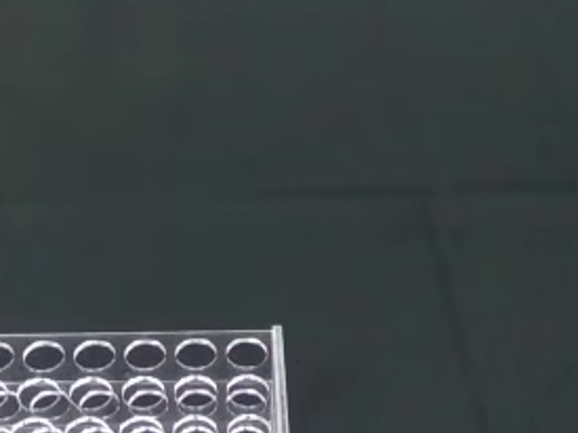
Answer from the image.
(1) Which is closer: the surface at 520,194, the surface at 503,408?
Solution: the surface at 503,408
